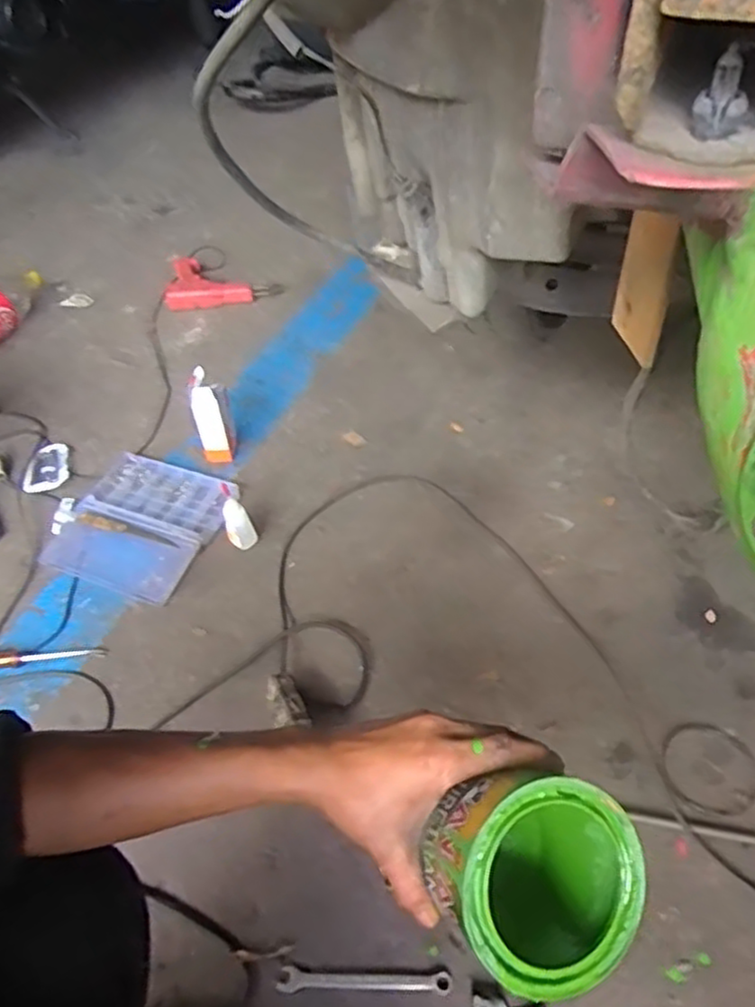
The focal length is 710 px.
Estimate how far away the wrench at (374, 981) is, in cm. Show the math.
Edges: (277, 978), (452, 981)
Physical size across the view ≈ 16.1 cm
Size in pixels = sqrt((452 - 277)^2 + (981 - 978)^2) = 175 px
Distance from the camera = focal length * physical size / size in pixels = 710 * 16.1 / 175 = 65.3 cm
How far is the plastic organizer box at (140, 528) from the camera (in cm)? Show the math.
Edges: (60, 505), (195, 558)
Physical size across the view ≈ 21.3 cm
Size in pixels = sqrt((195 - 60)^2 + (558 - 505)^2) = 145 px
Distance from the camera = focal length * physical size / size in pixels = 710 * 21.3 / 145 = 104.3 cm
